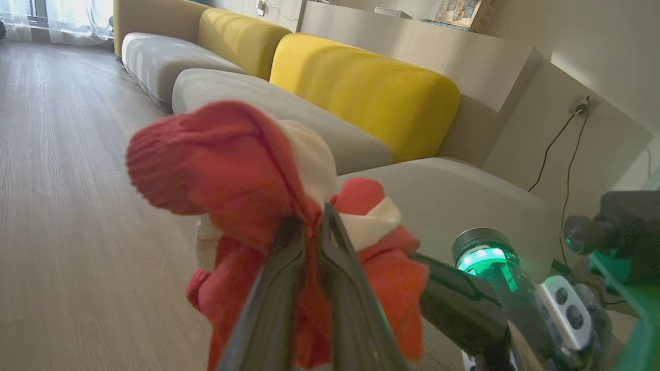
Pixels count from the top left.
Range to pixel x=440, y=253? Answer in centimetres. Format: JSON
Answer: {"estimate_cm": 55.0}
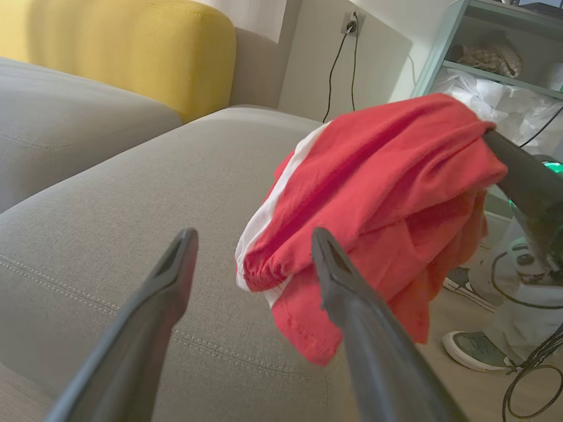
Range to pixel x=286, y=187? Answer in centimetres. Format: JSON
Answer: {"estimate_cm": 17.5}
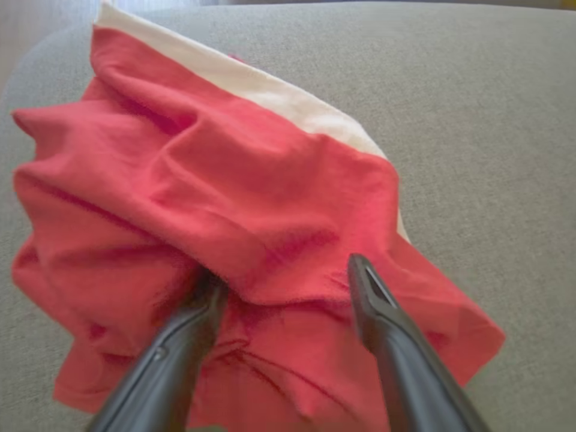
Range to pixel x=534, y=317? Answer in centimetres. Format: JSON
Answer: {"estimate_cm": 18.4}
